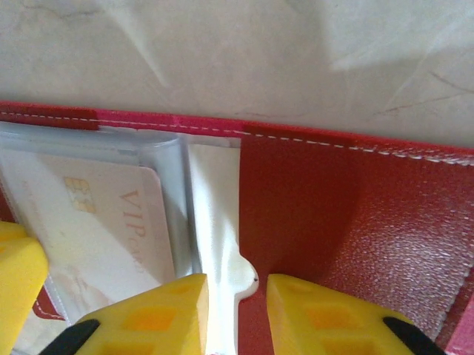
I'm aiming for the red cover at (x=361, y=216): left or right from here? Hmm, right.
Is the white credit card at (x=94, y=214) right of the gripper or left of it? Confirmed: left.
